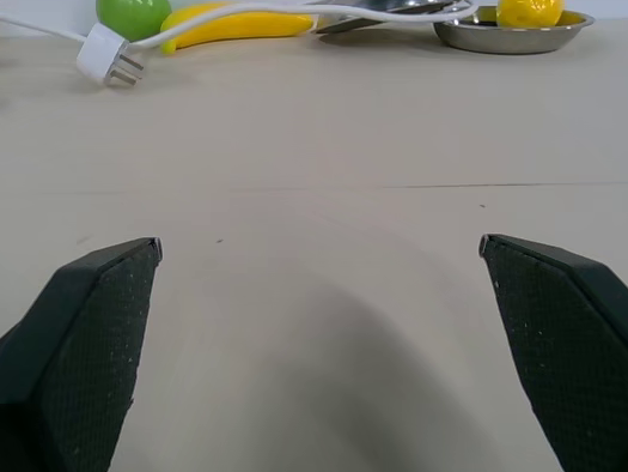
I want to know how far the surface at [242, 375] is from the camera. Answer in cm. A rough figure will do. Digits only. 12
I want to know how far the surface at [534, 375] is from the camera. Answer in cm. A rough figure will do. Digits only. 8
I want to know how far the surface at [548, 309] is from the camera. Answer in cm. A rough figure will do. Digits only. 8
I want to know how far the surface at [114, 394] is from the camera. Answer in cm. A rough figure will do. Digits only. 8
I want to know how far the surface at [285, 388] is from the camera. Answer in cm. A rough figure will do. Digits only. 12
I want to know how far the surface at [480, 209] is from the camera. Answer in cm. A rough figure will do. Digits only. 19
